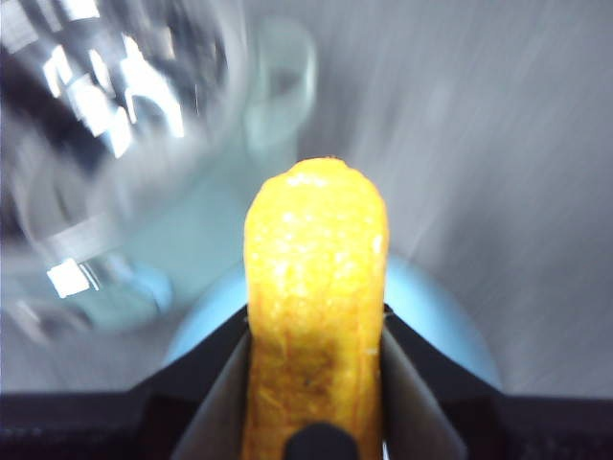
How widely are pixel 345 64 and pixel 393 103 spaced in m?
0.065

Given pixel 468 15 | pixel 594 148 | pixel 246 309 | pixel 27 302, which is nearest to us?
pixel 246 309

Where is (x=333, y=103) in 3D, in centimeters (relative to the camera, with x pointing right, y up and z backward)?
(1.7, 11.2, -38.4)

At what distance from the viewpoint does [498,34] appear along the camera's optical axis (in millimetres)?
386

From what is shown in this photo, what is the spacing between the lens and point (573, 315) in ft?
0.918

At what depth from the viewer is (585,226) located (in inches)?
11.87

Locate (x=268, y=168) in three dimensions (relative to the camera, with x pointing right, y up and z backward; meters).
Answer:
(-0.028, 0.038, -0.269)

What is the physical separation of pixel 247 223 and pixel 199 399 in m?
0.044

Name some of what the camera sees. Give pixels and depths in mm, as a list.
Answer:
- corn (316, 287): 96 mm
- plate (431, 298): 281 mm

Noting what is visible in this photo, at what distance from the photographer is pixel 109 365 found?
1.046ft

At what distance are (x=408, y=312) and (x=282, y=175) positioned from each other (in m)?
0.204

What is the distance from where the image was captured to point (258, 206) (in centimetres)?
10.7

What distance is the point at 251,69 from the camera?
0.239 metres

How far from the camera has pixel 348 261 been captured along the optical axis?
9.7cm

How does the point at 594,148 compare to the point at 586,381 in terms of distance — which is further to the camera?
the point at 594,148

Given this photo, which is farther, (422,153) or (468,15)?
(468,15)

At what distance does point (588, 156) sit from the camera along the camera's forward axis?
1.055 feet

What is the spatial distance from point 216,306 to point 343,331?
0.707ft
